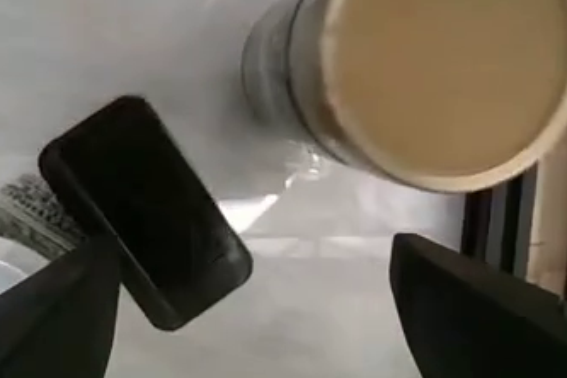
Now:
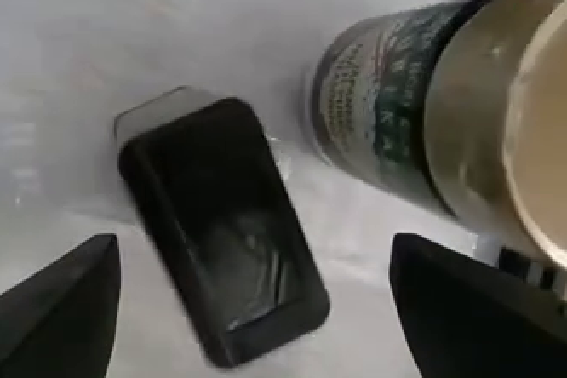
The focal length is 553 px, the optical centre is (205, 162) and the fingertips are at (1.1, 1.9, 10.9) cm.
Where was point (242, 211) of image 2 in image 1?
[154, 192]
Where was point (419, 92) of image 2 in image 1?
[287, 60]
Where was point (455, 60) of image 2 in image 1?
[301, 26]
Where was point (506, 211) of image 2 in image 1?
[352, 147]
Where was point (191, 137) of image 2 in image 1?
[96, 136]
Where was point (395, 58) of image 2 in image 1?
[272, 36]
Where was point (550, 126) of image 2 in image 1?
[371, 67]
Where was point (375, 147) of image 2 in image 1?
[280, 113]
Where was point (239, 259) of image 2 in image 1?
[159, 233]
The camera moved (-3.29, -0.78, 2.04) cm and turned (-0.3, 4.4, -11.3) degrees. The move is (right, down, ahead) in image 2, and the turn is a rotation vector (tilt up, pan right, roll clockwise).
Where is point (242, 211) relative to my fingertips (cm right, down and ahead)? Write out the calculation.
In image 1: (154, 192)
Lens distortion: small
Without the rotation = (154, 192) rotated by (0.3, -4.4, 11.3) degrees = (106, 175)
Parallax in x = 106 - 242 = -136 px
Pixels from centre = 106 - 205 = -99 px
Depth = (focal length * move right - pixels from centre * move ahead) / parallax = (553 * (-3.29) - (-99) * 2.04) / (-136) = (-1819.37 - (-201.96)) / (-136) = -1617.41 / (-136) = 11.9 cm
Right of the camera = (x - centre x) * depth / focal length = (242 - 205) * 11.9 / 553 = 0.8 cm
Down from the camera = (y - centre y) * depth / focal length = (211 - 162) * 11.9 / 553 = 1.1 cm
From the fingertips = (right, down, depth) - fingertips = (0.8, 1.1, 11.9) - (1.1, 1.9, 10.9) = (-0.3, -0.8, 1.0) cm
Would the fingertips close on that exact spot? maybe
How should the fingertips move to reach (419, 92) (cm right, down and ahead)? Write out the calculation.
In image 1: (287, 60)
Lens distortion: small
Without the rotation = (287, 60) rotated by (0.3, -4.4, 11.3) degrees = (263, 72)
Parallax in x = 263 - 419 = -156 px
Pixels from centre = 263 - 205 = 58 px
Depth = (focal length * move right - pixels from centre * move ahead) / parallax = (553 * (-3.29) - 58 * 2.04) / (-156) = (-1819.37 - 118.32) / (-156) = -1937.69 / (-156) = 12.4 cm
Right of the camera = (x - centre x) * depth / focal length = (419 - 205) * 12.4 / 553 = 4.8 cm
Down from the camera = (y - centre y) * depth / focal length = (92 - 162) * 12.4 / 553 = -1.6 cm
From the fingertips = (right, down, depth) - fingertips = (4.8, -1.6, 12.4) - (1.1, 1.9, 10.9) = (3.7, -3.5, 1.5) cm
Would the fingertips close on that exact spot? no
